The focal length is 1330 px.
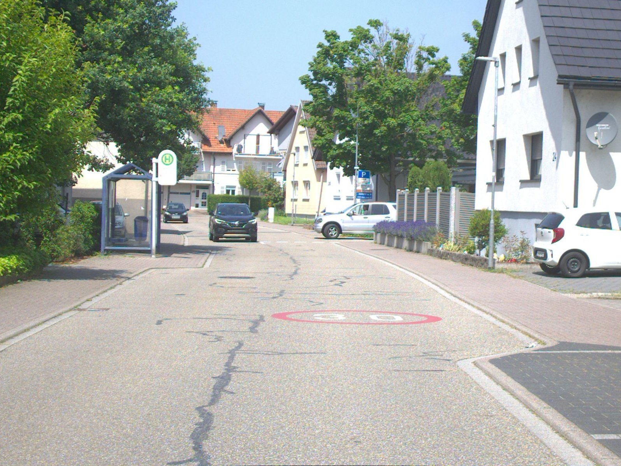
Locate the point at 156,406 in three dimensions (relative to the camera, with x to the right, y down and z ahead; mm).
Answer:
(-1188, 1324, 10248)

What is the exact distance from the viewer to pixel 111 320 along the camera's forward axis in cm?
1779

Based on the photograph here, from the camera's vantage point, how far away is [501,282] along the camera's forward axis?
2690 cm

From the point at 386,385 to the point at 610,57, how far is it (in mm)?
21197

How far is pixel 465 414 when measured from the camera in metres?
10.1

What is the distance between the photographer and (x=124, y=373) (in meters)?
12.2

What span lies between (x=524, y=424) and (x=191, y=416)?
2439mm

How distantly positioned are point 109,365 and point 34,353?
1.40 m

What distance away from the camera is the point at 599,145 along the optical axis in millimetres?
31217

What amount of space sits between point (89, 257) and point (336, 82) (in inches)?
1535

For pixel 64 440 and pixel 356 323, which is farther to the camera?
pixel 356 323

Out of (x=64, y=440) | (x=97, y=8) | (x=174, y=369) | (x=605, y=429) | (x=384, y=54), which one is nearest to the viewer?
(x=64, y=440)

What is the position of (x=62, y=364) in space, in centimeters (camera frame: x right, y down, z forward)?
(-240, 127, 1290)

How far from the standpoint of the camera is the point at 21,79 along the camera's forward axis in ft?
79.0

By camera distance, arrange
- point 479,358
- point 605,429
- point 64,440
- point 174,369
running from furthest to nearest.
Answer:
point 479,358 > point 174,369 > point 605,429 > point 64,440

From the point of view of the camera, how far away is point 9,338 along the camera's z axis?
1489cm

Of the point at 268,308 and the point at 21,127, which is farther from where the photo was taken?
the point at 21,127

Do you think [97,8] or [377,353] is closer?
[377,353]

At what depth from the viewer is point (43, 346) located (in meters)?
14.5

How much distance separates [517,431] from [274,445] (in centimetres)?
184

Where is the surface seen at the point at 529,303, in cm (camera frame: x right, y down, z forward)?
(355, 113, 2154)

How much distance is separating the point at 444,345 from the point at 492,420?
5445 mm

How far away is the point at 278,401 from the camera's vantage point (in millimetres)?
10568
